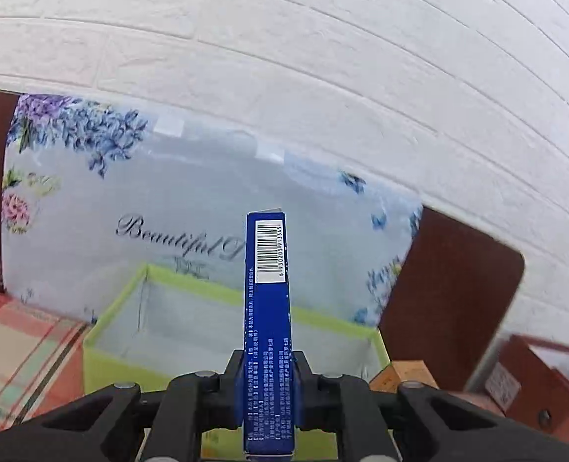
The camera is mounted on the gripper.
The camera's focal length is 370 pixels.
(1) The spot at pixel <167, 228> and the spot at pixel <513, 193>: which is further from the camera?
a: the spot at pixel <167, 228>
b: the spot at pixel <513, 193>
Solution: b
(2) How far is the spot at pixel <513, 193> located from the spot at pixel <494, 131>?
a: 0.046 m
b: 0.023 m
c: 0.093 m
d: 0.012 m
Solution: c
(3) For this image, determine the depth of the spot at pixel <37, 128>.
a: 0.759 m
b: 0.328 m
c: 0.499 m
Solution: b
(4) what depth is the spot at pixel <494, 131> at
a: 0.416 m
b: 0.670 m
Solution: a
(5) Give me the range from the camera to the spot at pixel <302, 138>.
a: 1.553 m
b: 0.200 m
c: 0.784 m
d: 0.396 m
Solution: d
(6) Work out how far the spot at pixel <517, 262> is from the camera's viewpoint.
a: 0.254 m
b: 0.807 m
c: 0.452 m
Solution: c
